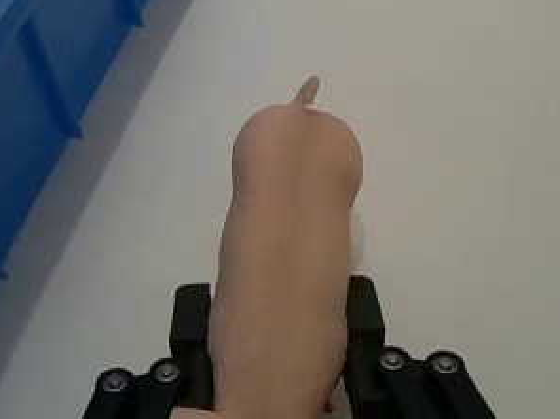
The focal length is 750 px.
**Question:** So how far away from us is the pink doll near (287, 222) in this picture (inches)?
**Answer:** 6 inches

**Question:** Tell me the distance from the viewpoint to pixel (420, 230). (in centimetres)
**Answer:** 21 centimetres

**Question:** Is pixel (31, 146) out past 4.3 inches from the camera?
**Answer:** yes

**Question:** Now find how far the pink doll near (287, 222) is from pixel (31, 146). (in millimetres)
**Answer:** 81 millimetres

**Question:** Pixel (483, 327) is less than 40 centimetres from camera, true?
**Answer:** yes

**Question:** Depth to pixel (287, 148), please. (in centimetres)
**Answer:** 16 centimetres

